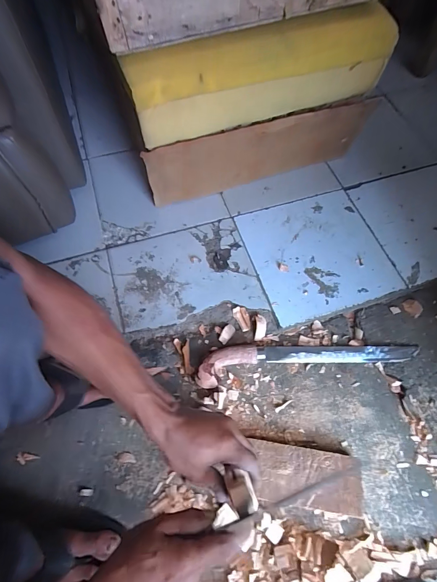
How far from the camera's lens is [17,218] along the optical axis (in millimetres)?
540

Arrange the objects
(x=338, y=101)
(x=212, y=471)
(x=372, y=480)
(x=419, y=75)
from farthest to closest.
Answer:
(x=419, y=75) > (x=338, y=101) > (x=372, y=480) > (x=212, y=471)

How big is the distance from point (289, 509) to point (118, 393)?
343mm

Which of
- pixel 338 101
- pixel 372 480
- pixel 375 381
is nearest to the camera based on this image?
pixel 372 480

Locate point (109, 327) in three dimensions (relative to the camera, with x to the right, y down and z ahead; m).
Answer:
(-0.131, 0.044, 0.372)

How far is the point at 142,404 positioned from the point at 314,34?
644 millimetres

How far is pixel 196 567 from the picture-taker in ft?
0.973

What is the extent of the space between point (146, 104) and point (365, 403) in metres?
0.641

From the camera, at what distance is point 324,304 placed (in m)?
0.640

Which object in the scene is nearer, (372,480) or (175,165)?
(372,480)

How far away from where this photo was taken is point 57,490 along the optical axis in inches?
19.56

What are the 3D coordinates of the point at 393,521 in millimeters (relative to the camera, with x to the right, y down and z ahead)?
(271, 358, 483)

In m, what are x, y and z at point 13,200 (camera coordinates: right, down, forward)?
(-0.335, -0.148, 0.509)

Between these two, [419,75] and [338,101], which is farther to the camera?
[419,75]

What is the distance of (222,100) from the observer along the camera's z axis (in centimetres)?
54.6

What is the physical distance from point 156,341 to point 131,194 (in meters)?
0.362

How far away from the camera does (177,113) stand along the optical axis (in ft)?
1.759

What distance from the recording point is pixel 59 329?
34.5cm

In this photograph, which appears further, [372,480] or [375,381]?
[375,381]

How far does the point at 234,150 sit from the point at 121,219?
0.972 ft

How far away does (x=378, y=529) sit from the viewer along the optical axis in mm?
474

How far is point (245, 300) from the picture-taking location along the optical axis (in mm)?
638

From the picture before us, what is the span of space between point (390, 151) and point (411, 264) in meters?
0.335
